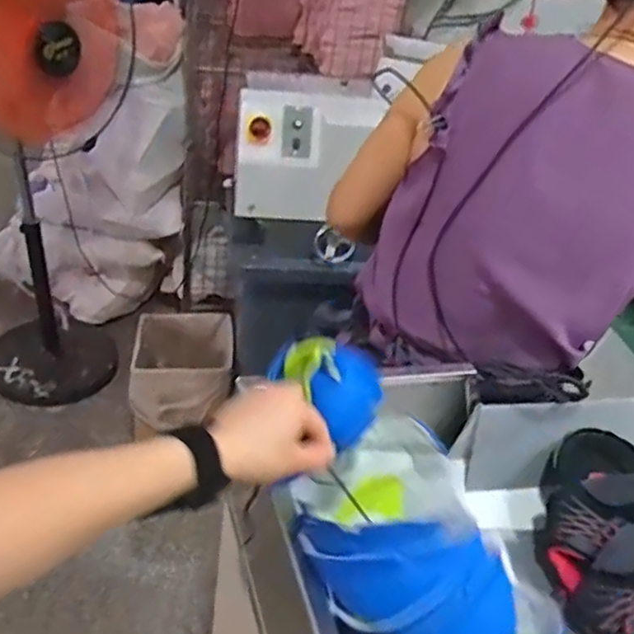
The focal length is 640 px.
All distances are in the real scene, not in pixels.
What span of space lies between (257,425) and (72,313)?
198.9 centimetres

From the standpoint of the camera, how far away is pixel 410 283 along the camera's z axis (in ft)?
3.114

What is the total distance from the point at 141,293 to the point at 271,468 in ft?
6.704

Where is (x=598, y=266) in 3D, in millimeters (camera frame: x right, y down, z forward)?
(358, -60, 878)

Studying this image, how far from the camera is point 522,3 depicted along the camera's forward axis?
168.8 centimetres

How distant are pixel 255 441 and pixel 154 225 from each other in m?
1.828

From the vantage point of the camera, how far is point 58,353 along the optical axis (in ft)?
7.084

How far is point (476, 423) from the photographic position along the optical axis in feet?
3.026

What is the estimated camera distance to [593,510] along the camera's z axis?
2.749ft

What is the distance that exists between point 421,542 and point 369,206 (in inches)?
23.99

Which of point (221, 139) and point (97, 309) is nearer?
point (221, 139)

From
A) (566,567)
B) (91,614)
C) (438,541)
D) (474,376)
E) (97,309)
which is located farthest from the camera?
(97,309)

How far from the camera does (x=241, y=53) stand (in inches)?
76.88

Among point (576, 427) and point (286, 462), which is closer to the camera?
point (286, 462)

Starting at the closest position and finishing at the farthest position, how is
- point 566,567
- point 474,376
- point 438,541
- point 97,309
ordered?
point 438,541 → point 566,567 → point 474,376 → point 97,309

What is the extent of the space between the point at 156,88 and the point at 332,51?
501mm

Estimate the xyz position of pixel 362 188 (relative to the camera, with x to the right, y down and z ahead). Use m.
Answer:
(0.064, -0.188, 1.000)

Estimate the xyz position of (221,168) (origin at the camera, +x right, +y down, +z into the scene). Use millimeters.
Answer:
(-315, -471, 2115)

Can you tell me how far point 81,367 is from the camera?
2.166 meters

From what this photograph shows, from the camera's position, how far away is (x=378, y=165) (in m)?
0.973

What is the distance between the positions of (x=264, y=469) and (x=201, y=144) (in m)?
1.690

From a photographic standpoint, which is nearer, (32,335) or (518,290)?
(518,290)

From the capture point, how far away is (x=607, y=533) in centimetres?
82.0
